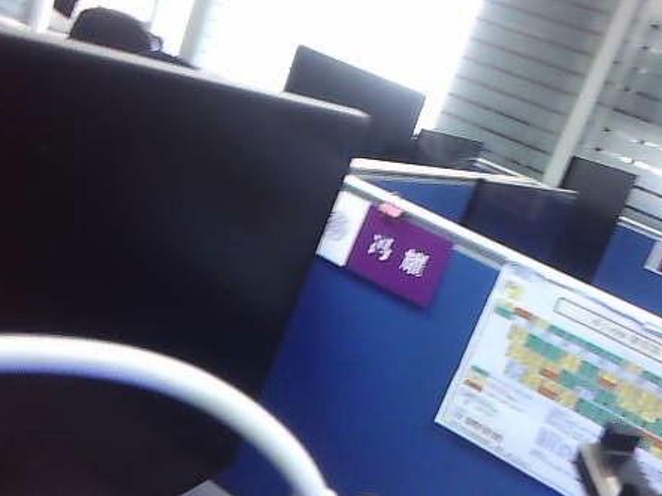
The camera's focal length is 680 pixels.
The distance between the lens and pixel (652, 304) is 171.8 centimeters.
From the viewpoint of this photo, pixel (114, 6) is 290.5 centimeters away.
Behind pixel (614, 484), at a greater camera distance, sits pixel (489, 114), by 183.2 centimeters.
The 3D distance between pixel (522, 441) and pixel (20, 245) comes to 55.9 centimeters.
